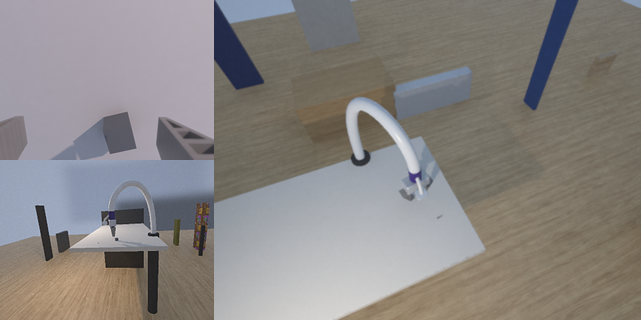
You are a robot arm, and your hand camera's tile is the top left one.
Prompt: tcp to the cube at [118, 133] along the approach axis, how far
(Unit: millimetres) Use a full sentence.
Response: In the pointing direction, the distance still to close between the jaws and the cube at [118, 133] is 24 millimetres.

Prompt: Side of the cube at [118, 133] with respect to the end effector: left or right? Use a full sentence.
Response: In this image, the cube at [118, 133] sits on the gripper's right.

